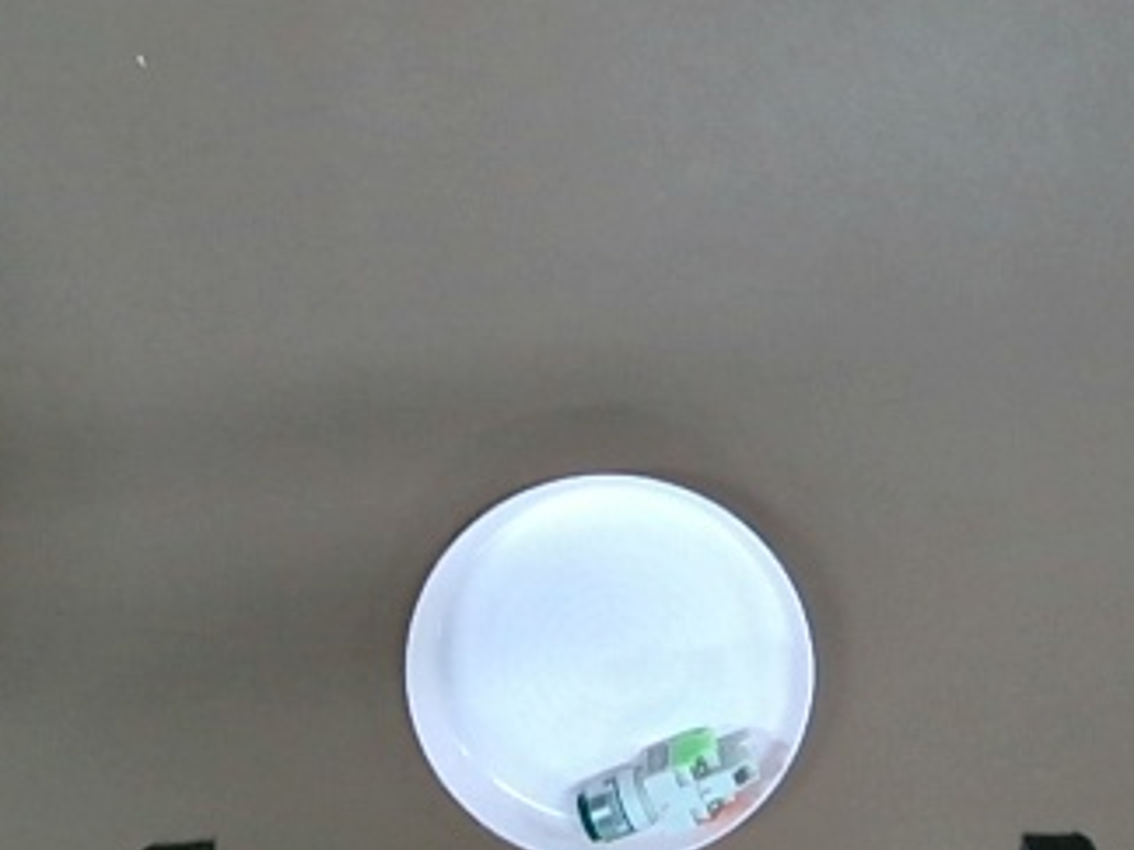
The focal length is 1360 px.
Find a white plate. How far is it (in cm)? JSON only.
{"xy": [607, 610], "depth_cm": 61.4}
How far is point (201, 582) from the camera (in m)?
0.62
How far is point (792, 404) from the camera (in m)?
0.61
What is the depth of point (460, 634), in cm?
61.3
